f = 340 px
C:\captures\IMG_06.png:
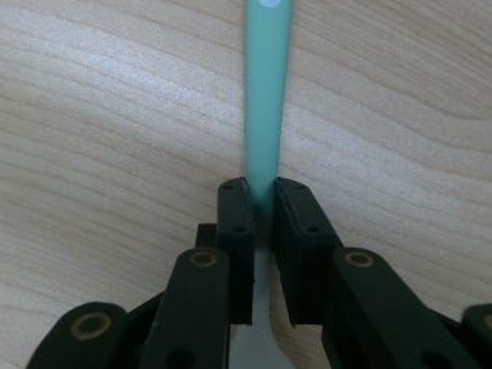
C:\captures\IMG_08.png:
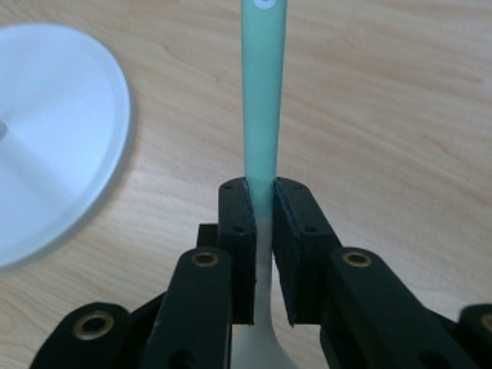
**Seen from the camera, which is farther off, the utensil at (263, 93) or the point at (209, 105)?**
The point at (209, 105)

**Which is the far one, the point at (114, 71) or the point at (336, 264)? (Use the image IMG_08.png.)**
The point at (114, 71)

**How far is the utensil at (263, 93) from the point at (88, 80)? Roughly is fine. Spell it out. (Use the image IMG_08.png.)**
Twenty-two centimetres

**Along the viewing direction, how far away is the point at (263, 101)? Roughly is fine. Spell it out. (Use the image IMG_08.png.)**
Nine centimetres

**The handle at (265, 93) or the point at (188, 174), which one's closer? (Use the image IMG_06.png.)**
The handle at (265, 93)

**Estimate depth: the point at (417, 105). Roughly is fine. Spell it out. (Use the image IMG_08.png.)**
Twenty-four centimetres

